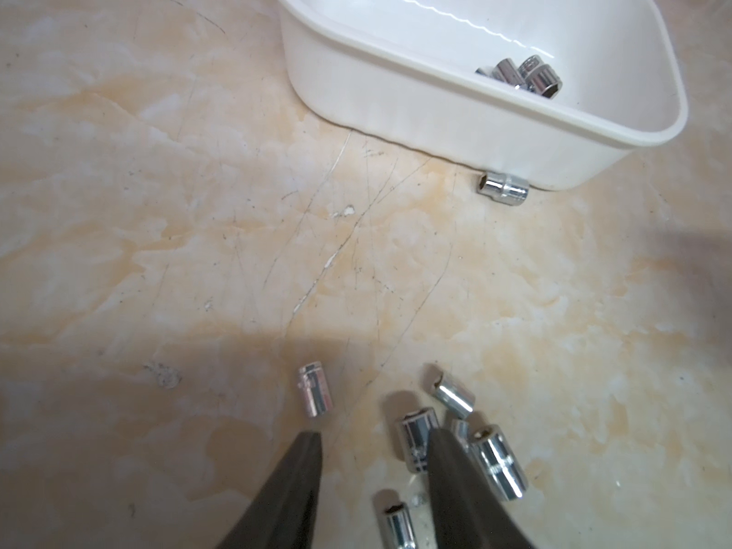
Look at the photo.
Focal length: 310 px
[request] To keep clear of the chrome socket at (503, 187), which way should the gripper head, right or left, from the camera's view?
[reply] left
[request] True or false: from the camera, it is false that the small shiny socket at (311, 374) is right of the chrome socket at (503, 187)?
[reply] true
